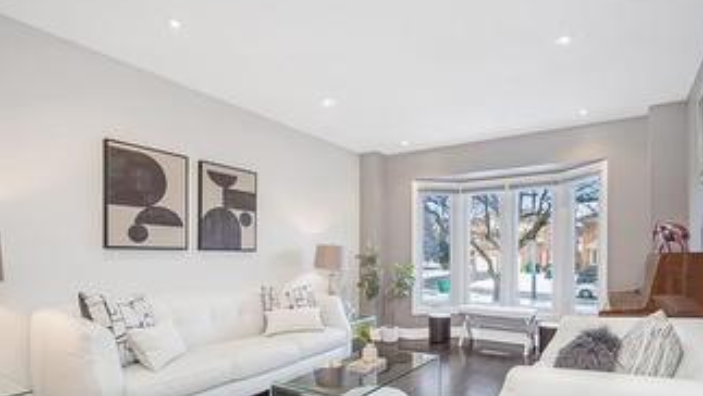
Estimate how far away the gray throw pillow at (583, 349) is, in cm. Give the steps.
Opposite edges: (559, 349), (620, 349)
Physical size ≈ 24.2 cm
Apparent size = 620 - 559 = 61 px
Focal length ≈ 410 px
Distance from the camera = focal length · physical size / apparent size = 410 · 24.2 / 61 = 162.7 cm
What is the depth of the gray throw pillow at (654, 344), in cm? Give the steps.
Opposite edges: (620, 349), (683, 349)
Physical size ≈ 25.4 cm
Apparent size = 683 - 620 = 63 px
Distance from the camera = focal length · physical size / apparent size = 410 · 25.4 / 63 = 165.3 cm
